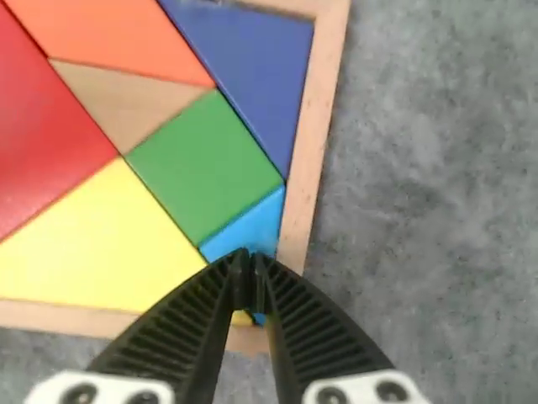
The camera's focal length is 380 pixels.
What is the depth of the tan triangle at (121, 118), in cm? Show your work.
True size: about 2.5 cm
Edges: (116, 146), (130, 73)
Size in the image = sqrt((130 - 116)^2 + (146 - 73)^2) = 74 px
Distance = focal length * true size / size in the image = 380 * 2.5 / 74 = 12.8 cm
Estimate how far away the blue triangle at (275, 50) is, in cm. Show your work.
True size: about 3.7 cm
Edges: (221, 90), (312, 25)
Size in the image = sqrt((312 - 221)^2 + (90 - 25)^2) = 112 px
Distance = focal length * true size / size in the image = 380 * 3.7 / 112 = 12.6 cm
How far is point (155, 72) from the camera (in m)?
0.128
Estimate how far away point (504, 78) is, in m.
0.135
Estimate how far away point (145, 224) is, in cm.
13.4
